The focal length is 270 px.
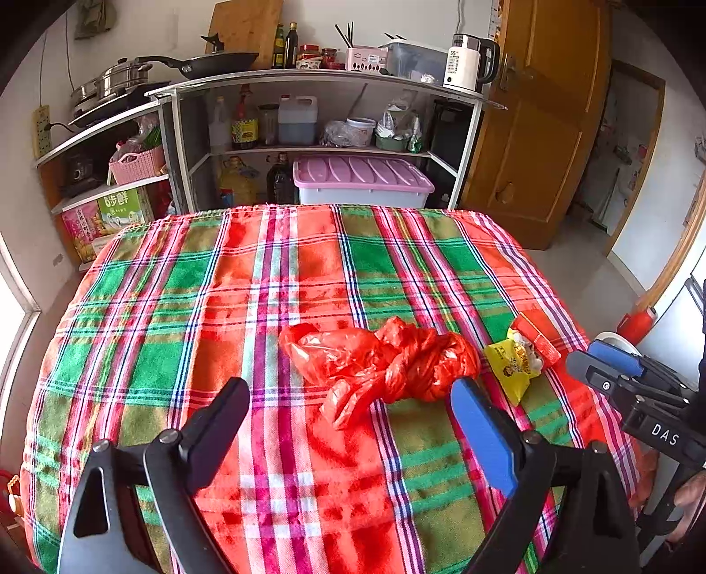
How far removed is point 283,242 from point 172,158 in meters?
0.733

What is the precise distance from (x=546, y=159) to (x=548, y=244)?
0.602 meters

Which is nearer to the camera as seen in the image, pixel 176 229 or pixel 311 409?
pixel 311 409

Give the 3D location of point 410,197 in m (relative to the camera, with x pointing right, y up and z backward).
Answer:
(0.229, 0.396, -0.937)

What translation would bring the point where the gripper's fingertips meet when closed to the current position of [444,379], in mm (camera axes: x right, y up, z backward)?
(53, -7, -9)

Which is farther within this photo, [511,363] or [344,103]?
[344,103]

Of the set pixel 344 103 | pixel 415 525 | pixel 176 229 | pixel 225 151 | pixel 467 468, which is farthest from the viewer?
pixel 344 103

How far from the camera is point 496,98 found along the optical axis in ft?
2.354

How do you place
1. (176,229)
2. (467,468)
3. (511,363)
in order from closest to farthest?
(467,468) → (511,363) → (176,229)

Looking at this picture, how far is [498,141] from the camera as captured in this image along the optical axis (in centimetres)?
86.4

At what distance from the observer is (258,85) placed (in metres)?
0.786

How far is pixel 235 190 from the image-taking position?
104.7 cm

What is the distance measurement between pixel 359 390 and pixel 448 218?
0.278 metres

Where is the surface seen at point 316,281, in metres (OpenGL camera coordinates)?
(-0.029, 0.020, -0.236)

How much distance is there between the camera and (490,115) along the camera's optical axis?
2.551 ft

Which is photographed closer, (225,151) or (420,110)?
(225,151)

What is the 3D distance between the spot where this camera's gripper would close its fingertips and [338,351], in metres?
0.018

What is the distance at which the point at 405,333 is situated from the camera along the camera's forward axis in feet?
0.479

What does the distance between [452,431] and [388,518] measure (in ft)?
0.230

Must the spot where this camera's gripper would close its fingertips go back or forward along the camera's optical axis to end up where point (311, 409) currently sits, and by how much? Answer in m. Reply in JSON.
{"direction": "forward", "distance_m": 0.029}

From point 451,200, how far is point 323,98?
71.3cm

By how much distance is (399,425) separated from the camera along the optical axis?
6.19 inches

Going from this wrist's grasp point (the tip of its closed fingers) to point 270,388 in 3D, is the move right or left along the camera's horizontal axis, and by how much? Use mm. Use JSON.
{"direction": "left", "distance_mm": 50}

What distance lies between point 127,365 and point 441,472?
0.777 feet

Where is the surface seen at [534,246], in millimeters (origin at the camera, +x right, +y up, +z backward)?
(1107, 343, -1325)

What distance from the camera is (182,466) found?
0.056m

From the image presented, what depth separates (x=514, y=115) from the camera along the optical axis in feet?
2.501
